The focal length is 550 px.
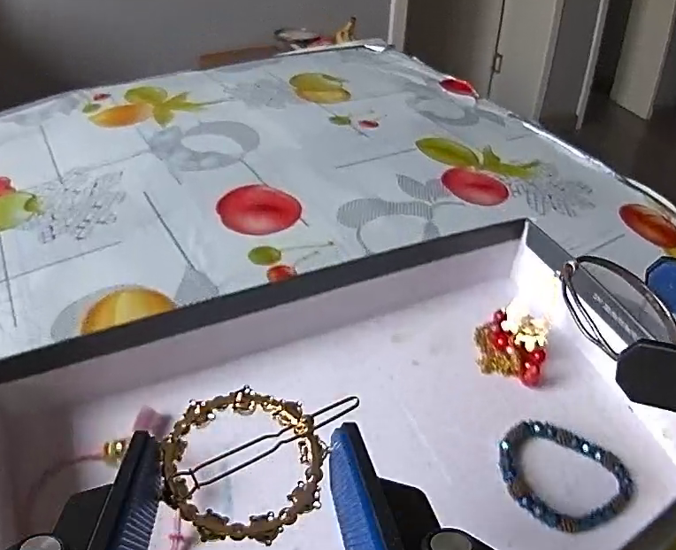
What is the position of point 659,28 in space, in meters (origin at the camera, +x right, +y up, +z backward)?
(1.923, 1.427, -2.540)

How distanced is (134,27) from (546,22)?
5.585 ft

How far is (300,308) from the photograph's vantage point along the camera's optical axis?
25.1 cm

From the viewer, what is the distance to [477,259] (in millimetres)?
296

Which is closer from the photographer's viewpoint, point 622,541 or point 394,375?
point 622,541

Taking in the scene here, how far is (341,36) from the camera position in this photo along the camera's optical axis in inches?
47.51

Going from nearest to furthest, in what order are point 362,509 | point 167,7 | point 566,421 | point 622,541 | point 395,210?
1. point 362,509
2. point 622,541
3. point 566,421
4. point 395,210
5. point 167,7

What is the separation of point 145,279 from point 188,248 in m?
0.036

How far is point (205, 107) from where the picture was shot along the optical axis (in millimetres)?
477

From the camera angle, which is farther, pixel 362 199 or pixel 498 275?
pixel 362 199

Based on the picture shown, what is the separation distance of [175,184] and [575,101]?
8.373ft

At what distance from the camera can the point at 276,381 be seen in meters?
0.242

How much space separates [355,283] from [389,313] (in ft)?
0.110

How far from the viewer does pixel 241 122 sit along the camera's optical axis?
454 millimetres

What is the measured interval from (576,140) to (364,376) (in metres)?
2.511

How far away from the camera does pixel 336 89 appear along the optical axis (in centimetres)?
53.4

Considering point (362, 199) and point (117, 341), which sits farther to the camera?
point (362, 199)

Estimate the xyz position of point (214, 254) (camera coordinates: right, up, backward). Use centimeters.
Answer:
(-7.2, 1.2, -31.3)

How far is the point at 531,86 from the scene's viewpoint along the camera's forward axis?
225.6cm

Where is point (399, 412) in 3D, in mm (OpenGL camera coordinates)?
(28, -60, -236)

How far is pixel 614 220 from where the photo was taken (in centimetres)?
39.3

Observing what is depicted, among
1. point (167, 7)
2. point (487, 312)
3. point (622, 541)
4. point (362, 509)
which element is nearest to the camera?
point (362, 509)

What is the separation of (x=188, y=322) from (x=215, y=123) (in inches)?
10.86
